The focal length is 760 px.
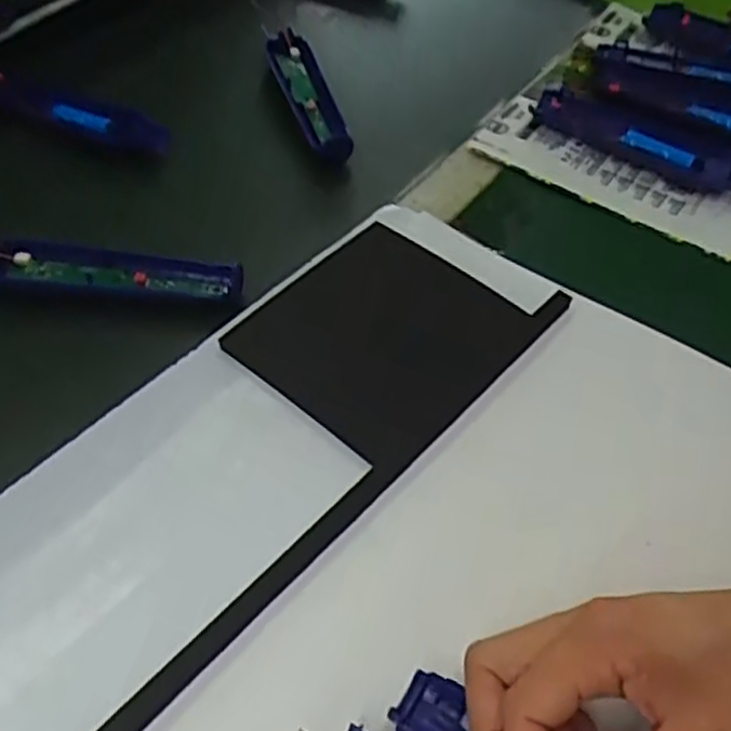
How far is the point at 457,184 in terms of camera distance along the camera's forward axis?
1.772ft

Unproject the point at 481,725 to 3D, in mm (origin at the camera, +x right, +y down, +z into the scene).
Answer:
(44, 136, 288)

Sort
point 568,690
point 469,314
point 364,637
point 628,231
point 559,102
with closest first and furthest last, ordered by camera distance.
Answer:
point 568,690 < point 364,637 < point 469,314 < point 628,231 < point 559,102

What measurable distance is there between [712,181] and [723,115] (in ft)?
0.261

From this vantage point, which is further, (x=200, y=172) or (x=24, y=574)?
(x=200, y=172)

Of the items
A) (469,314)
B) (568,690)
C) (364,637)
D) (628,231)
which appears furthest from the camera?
(628,231)

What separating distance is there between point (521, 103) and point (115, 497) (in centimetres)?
42.5

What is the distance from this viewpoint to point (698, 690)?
0.247 meters

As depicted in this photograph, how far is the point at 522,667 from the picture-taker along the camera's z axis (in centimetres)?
29.0

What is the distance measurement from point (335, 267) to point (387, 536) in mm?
184

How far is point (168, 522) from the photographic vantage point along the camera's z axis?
0.376 meters

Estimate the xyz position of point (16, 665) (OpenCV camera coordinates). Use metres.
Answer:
(-0.154, 0.132, 0.337)

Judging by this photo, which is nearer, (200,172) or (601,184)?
(601,184)

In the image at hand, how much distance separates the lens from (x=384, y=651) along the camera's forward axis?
0.347 meters

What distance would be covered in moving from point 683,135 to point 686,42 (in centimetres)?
14.2

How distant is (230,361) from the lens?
43.1 centimetres

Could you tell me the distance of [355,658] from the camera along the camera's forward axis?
0.343 m

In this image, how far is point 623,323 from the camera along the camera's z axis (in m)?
0.456

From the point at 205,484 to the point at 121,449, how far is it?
51 mm

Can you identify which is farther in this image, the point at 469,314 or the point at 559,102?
the point at 559,102

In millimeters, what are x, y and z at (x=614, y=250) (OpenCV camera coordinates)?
(169, -78, 518)

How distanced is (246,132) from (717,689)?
48.1cm

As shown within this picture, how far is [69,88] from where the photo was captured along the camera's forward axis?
1.904ft
